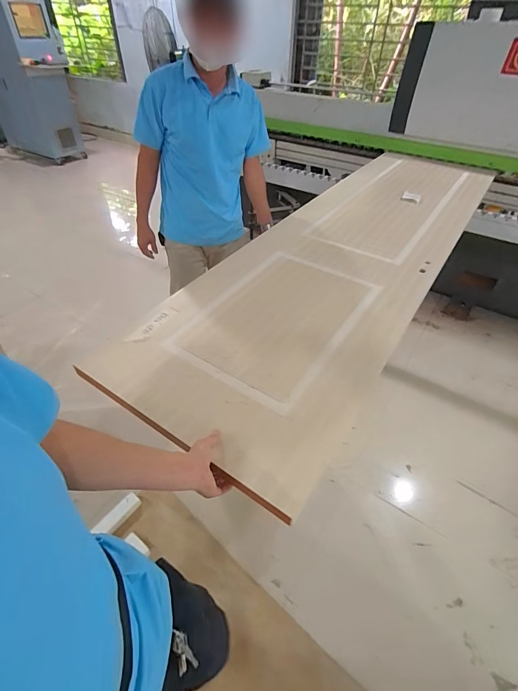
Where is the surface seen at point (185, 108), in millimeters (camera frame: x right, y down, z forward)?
(-263, -842, 1220)

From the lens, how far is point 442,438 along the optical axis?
1604 mm

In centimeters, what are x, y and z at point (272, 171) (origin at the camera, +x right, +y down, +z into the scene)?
(8.1, -105.0, 206.8)

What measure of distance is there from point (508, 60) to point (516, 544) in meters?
2.12

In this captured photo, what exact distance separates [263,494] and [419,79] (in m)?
2.24

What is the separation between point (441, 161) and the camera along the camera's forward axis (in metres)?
1.91

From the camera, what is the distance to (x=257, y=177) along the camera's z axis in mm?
1886

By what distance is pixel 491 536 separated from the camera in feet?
4.43

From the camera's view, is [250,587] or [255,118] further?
[255,118]

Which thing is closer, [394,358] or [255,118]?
[255,118]

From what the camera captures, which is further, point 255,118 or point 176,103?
point 255,118

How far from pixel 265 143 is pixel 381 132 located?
1002 mm

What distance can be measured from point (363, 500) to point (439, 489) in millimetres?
329

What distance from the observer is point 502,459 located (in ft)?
5.11

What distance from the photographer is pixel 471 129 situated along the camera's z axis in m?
1.84

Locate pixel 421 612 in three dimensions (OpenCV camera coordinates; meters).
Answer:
(0.560, 0.921, 1.181)

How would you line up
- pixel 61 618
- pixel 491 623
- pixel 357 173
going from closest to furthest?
pixel 61 618, pixel 491 623, pixel 357 173

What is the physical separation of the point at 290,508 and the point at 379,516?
1.02 m

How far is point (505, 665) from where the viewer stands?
107.7cm

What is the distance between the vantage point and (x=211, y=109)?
1.25 m

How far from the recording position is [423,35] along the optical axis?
173.6cm

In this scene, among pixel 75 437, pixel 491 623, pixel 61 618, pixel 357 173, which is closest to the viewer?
pixel 61 618

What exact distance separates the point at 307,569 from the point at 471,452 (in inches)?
35.80
